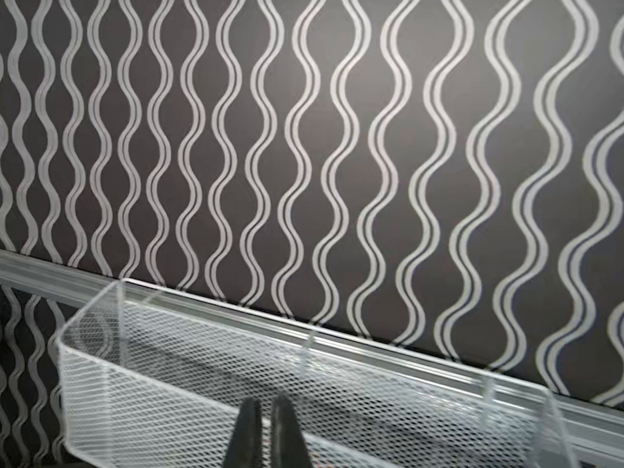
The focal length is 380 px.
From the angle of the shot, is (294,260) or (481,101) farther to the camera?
(294,260)

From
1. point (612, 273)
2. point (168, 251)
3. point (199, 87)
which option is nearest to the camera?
point (612, 273)

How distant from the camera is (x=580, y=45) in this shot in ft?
0.987

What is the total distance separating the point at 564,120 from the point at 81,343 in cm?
45.8

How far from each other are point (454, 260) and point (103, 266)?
0.413 m

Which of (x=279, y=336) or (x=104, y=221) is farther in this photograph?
(x=104, y=221)

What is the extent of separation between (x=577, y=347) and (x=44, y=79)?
2.017 ft

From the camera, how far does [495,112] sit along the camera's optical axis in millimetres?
327

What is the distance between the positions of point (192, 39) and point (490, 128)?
298 mm

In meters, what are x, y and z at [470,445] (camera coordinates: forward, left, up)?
(0.350, -0.132, -0.167)

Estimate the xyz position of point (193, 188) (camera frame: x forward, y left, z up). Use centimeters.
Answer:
(41.2, 13.6, 4.9)

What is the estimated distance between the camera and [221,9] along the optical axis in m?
0.360

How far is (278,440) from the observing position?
7.9cm

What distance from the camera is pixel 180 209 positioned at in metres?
0.423

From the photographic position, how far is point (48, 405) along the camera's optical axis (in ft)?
1.788

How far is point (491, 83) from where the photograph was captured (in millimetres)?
322

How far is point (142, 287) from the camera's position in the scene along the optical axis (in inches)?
16.30

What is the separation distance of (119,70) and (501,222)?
0.418 metres

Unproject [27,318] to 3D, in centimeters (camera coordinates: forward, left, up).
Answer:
(51.7, 41.5, -11.4)

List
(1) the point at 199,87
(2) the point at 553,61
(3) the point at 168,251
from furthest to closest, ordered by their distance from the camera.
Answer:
(3) the point at 168,251, (1) the point at 199,87, (2) the point at 553,61

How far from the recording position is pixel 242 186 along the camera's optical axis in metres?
0.401

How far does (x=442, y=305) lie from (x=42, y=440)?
2.038 feet
